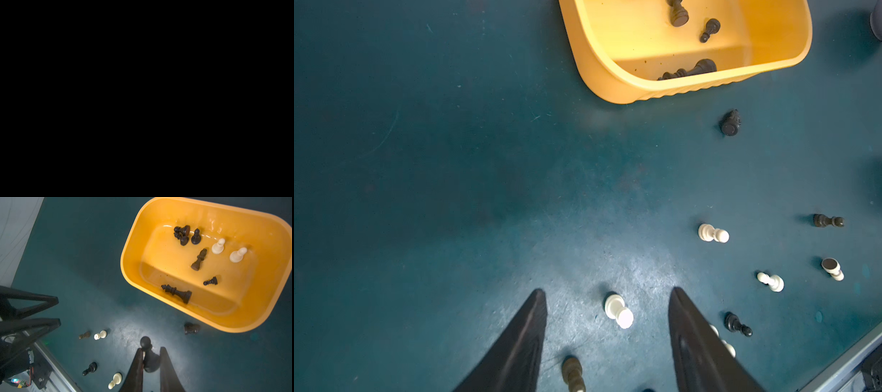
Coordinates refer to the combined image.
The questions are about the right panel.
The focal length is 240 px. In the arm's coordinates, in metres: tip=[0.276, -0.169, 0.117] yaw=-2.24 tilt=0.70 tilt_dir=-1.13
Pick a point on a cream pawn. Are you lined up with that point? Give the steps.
Cream pawn: pixel (617, 312)
Spot straight below the gripper: (559, 257)
Offset right in the picture: about 0.040 m
Offset up in the picture: about -0.036 m
Picture right, in the arm's axes = (cos(yaw), sin(yaw)) = (cos(-2.24), sin(-2.24)) = (-0.620, -0.784)
Picture up, in the arm's axes = (-sin(yaw), cos(yaw)) = (0.784, -0.620)
Move = offset right * picture right + offset up * picture up = 0.040 * (-0.620, -0.784) + (-0.036) * (0.784, -0.620) = (-0.053, -0.009) m
Goal = tip + move = (0.276, -0.169) + (-0.053, -0.009) = (0.223, -0.178) m
Length of the move = sqrt((-0.053)^2 + (-0.009)^2) = 0.054 m
Lined up (within 0.02 m)? 0.054 >= 0.02, so no
